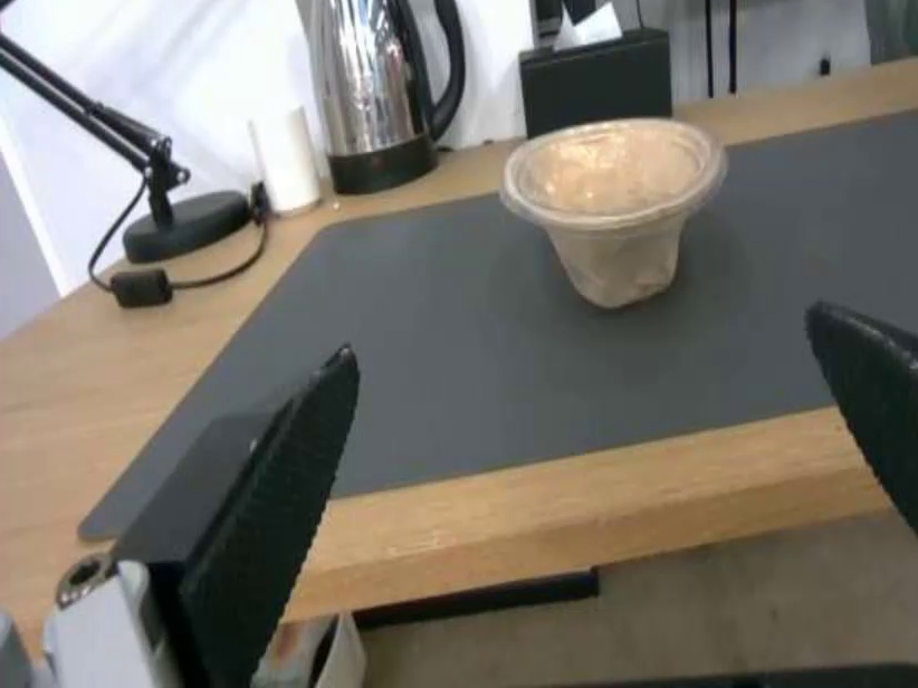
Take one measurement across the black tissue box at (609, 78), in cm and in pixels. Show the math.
True size ≈ 19.5 cm
Edge pixels: (523, 92), (669, 70)
Apparent size = √((669 - 523)² + (92 - 70)²) = 148 px
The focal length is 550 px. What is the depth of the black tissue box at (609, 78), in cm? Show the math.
Distance = focal length × true size / apparent size = 550 × 19.5 / 148 = 72.5 cm
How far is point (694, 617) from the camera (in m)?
1.194
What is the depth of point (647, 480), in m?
0.237
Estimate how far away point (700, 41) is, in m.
2.900
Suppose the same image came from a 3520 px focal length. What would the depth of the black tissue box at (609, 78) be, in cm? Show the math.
Distance = focal length × true size / apparent size = 3520 × 19.5 / 148 = 463.8 cm
